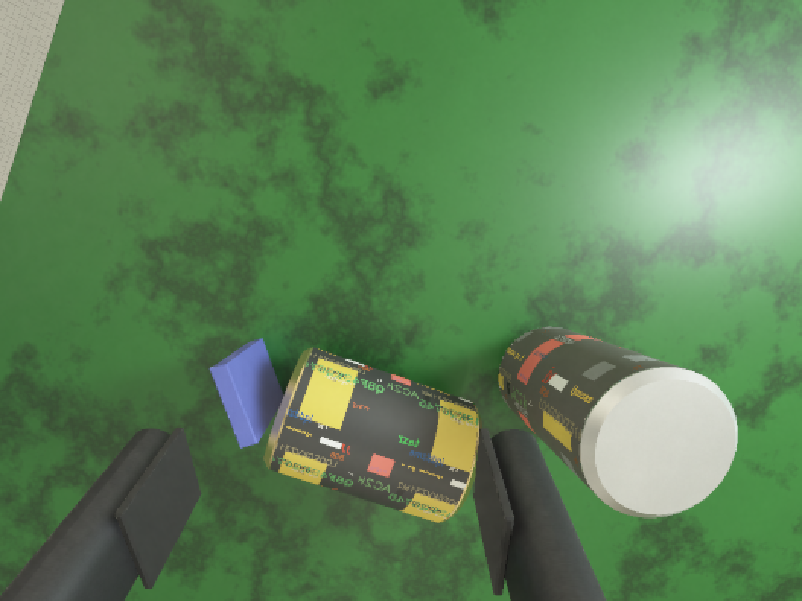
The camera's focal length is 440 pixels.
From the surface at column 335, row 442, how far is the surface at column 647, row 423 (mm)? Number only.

140

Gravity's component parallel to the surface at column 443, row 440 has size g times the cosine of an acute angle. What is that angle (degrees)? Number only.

57

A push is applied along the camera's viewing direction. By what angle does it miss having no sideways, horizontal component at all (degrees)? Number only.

7

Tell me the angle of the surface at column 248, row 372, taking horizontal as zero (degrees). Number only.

90

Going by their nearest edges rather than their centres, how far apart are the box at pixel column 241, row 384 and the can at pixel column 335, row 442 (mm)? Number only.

4

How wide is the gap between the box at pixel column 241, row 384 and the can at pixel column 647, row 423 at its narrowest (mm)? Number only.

144

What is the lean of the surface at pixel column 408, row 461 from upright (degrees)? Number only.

82

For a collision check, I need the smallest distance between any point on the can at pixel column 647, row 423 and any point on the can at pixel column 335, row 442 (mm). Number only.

23

